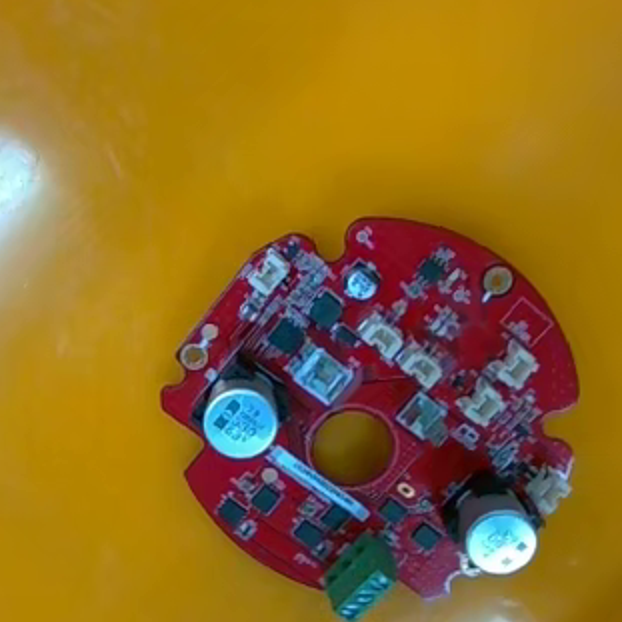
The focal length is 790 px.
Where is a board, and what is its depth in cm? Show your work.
Pixel: (373, 405)
Edges: (185, 475), (568, 348)
Span in the image = √((568 − 185)² + (475 − 348)²) = 404 px
Real span ≈ 9.2 cm
Depth = focal length × real span / span in the image = 790 × 9.2 / 404 = 18.0 cm
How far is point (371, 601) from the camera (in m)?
0.180
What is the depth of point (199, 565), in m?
0.192
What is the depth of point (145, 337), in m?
0.182
